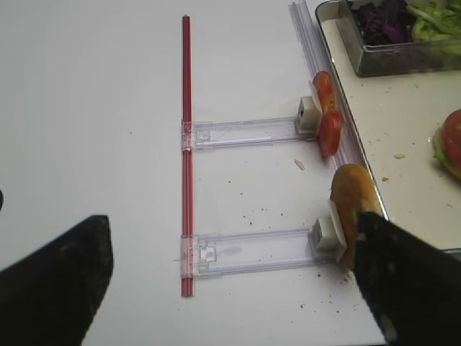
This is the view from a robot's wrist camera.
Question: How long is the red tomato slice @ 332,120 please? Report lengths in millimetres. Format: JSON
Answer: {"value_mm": 49}

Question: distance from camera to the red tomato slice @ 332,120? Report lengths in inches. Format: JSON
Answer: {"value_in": 13.5}

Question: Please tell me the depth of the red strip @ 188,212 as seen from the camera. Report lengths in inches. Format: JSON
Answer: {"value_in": 13.8}

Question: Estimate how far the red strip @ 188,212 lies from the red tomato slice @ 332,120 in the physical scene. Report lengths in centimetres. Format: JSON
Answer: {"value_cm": 16.7}

